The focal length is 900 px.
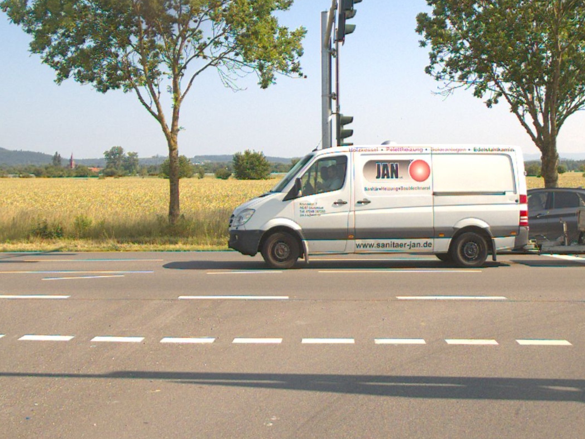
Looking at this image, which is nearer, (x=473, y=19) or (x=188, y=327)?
(x=188, y=327)

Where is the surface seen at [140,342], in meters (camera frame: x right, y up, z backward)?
(-1.45, -1.12, -8.77)

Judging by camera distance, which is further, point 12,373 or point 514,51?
point 514,51

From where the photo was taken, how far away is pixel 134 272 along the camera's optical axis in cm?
1650

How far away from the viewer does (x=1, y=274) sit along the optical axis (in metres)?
16.3

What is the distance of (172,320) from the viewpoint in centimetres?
1019

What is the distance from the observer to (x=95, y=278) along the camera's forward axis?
1522 centimetres

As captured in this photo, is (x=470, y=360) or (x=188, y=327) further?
(x=188, y=327)

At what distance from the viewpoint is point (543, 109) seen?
33077mm

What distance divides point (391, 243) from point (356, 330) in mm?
7822

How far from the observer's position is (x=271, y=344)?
8.57 meters

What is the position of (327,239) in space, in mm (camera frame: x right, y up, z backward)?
(665, -365, -17120)

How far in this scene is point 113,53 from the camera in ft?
118

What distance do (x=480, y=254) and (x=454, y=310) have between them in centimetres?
646

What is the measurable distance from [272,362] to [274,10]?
2472 cm

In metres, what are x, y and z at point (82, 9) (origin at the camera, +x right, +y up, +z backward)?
(-7.69, 7.33, -33.03)

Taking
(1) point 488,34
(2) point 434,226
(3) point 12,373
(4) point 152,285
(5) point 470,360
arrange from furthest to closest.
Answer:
(1) point 488,34 > (2) point 434,226 > (4) point 152,285 > (5) point 470,360 > (3) point 12,373

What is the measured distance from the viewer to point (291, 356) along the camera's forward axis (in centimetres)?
803

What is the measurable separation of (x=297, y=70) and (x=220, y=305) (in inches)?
934

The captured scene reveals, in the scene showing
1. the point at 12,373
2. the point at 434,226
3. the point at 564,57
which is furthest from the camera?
the point at 564,57

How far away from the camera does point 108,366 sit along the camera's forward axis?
300 inches

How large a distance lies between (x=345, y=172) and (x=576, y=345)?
927 centimetres

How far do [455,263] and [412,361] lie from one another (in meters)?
10.4
